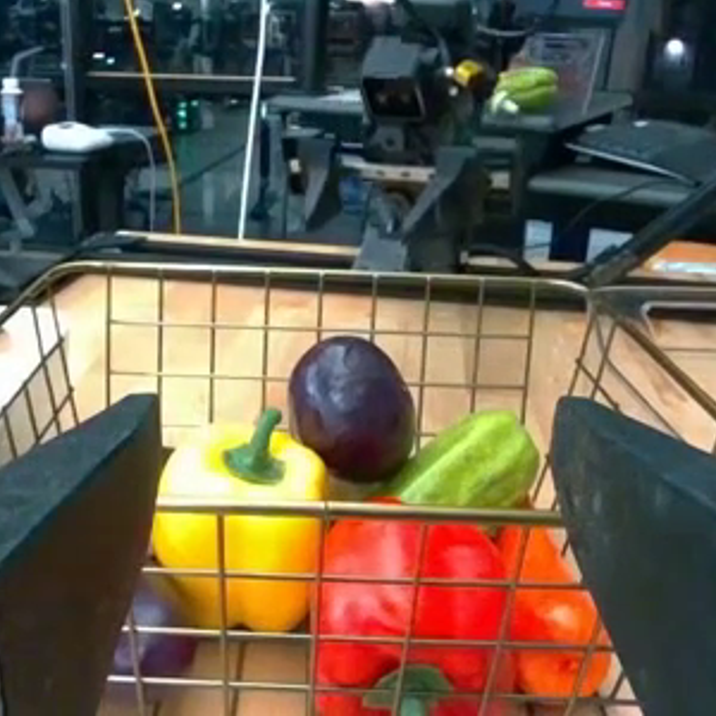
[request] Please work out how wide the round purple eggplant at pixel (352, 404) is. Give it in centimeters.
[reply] roughly 5.6 cm
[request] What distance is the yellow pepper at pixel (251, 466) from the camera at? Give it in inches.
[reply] roughly 12.3 in
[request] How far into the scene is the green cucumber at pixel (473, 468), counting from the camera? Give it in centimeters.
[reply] roughly 35.7 cm
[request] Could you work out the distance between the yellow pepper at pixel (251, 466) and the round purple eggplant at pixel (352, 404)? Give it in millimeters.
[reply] roughly 54 mm
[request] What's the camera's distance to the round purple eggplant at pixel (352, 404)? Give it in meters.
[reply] roughly 0.339 m
